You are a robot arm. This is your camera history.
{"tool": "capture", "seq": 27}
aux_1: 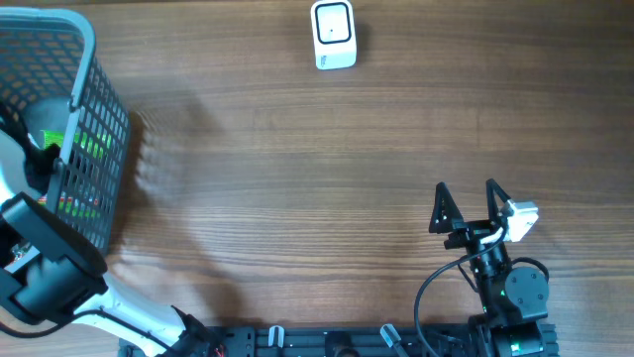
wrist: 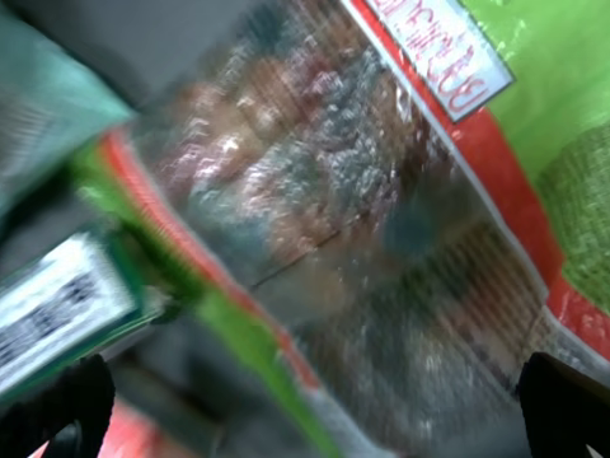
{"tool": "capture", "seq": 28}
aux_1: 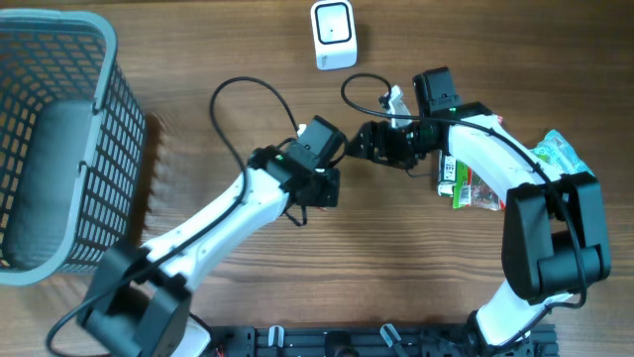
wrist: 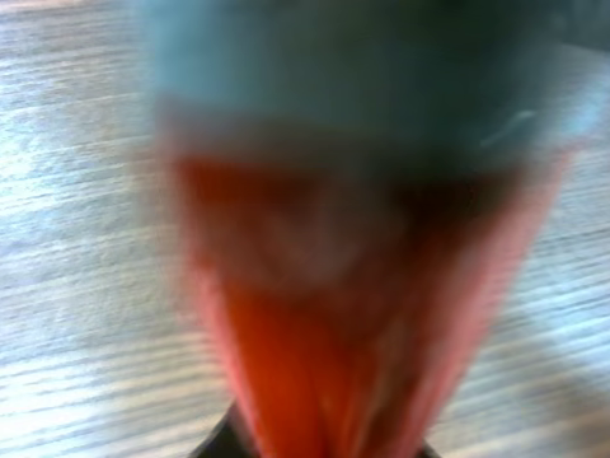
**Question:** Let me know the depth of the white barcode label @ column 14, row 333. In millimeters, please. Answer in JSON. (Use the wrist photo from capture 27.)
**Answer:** {"estimate_mm": 125}

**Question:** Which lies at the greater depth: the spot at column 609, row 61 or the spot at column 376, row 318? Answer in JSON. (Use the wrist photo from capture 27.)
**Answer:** {"estimate": "spot at column 376, row 318"}

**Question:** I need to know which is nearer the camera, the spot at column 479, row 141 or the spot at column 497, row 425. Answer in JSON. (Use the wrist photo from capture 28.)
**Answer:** {"estimate": "spot at column 479, row 141"}

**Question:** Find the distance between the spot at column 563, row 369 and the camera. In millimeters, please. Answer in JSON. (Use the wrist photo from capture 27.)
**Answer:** {"estimate_mm": 81}

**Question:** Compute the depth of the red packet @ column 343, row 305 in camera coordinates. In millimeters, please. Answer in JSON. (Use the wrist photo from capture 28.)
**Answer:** {"estimate_mm": 179}

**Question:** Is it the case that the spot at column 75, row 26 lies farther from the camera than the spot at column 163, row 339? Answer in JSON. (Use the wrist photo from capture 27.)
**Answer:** {"estimate": false}

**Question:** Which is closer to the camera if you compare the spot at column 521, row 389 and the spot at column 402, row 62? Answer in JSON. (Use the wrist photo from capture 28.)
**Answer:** {"estimate": "spot at column 402, row 62"}

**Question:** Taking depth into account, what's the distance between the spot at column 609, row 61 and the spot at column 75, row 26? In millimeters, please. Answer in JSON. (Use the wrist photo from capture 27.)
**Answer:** {"estimate_mm": 148}

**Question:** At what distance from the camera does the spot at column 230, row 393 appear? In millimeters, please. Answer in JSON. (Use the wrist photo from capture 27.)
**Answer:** {"estimate_mm": 161}

